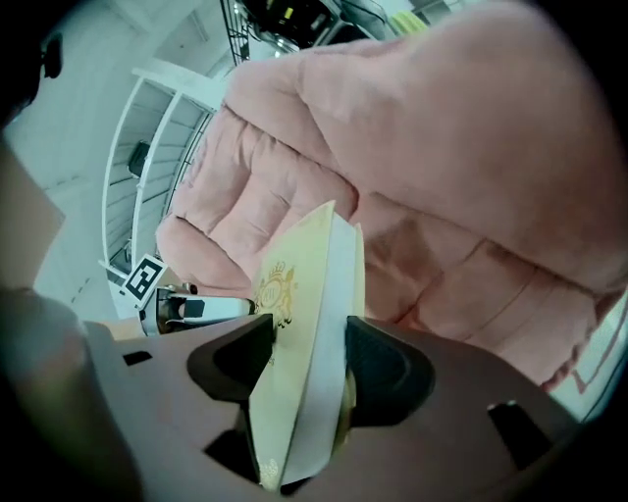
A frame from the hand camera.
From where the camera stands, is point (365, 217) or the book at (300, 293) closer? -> The book at (300, 293), it seems.
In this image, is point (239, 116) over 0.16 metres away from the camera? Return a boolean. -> True
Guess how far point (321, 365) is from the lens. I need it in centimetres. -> About 7.2 centimetres.
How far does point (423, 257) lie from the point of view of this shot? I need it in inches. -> I'd say 6.6 inches.
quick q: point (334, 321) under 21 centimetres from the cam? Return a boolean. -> True
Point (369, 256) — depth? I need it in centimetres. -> Depth: 23.7 centimetres.
